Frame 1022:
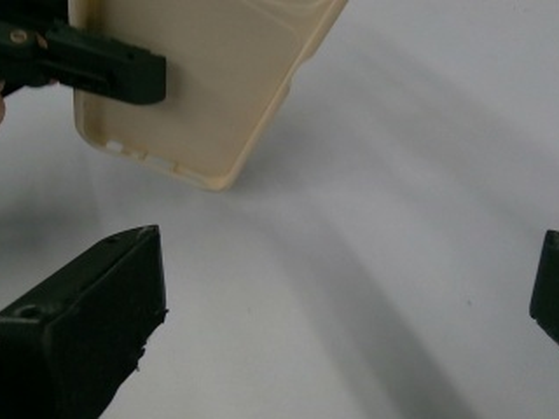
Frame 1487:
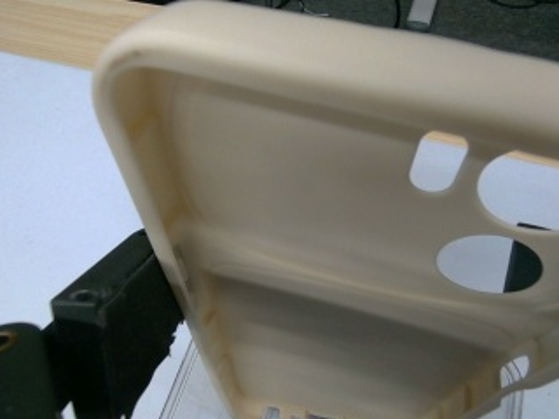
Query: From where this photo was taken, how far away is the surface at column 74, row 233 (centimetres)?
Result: 24.0 cm
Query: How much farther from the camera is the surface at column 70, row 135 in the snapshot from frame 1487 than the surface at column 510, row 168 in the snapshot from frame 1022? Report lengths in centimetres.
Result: 8.8 cm
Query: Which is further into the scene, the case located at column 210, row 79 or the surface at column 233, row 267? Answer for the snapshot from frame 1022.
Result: the surface at column 233, row 267
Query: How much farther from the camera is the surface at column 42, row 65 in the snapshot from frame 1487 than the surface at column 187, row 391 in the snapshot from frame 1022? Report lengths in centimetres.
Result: 12.1 cm
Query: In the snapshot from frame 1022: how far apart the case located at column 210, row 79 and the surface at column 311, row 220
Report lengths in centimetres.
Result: 9.0 cm
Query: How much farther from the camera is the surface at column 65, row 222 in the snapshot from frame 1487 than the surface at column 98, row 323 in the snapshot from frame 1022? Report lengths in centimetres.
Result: 17.9 cm
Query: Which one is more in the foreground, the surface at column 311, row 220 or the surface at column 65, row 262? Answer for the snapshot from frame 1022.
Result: the surface at column 311, row 220
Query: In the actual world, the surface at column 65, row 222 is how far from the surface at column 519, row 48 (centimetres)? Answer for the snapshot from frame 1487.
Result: 119.2 cm
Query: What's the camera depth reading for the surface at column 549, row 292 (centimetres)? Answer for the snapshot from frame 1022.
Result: 7.6 cm
